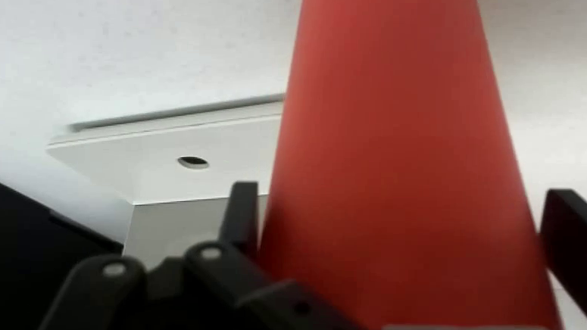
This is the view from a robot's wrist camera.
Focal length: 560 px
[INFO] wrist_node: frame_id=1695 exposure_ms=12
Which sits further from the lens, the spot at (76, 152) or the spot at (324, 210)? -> The spot at (76, 152) is deeper.
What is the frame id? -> 1695
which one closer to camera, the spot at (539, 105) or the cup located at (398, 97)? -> The cup located at (398, 97), by the look of it.
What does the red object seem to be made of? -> Probably plastic
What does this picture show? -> A close-up of a smooth red tapered object, possibly a cup, between black gripper fingers against a pale background.
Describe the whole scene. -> A smooth red object that widens toward the bottom fills the middle of the view, between black gripper fingers. Behind it is a pale, whitish surface, with a flat white piece with a small hole in it on the left. A dark area fills the lower left corner.
